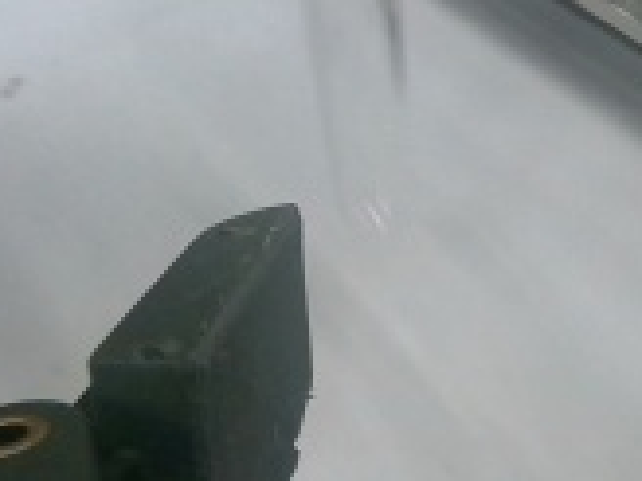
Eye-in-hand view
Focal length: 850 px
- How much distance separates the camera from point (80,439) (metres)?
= 0.073
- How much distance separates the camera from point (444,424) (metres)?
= 0.179
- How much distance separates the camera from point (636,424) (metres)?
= 0.168
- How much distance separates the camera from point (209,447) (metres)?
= 0.075
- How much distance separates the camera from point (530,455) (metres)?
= 0.170
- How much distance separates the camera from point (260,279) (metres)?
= 0.089
